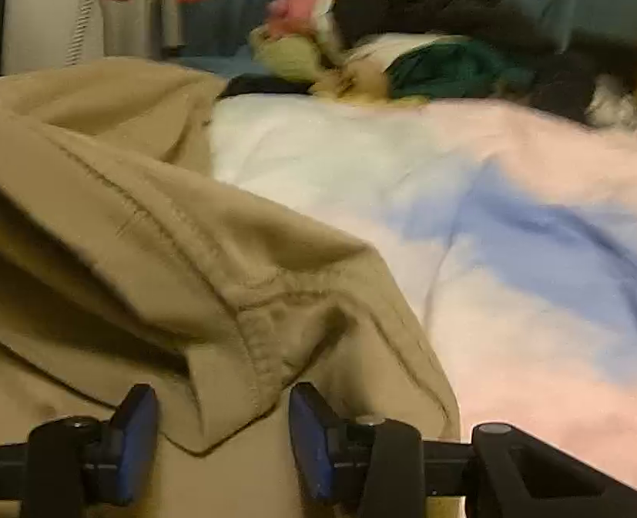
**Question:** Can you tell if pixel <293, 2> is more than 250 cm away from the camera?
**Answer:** Nope.

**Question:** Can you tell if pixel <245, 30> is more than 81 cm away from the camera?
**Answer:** Yep.

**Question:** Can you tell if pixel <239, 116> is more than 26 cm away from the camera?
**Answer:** Yep.

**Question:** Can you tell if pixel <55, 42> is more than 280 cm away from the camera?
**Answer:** Nope.

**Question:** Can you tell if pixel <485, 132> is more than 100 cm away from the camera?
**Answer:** Nope.

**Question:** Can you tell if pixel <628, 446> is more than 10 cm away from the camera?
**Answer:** Yep.

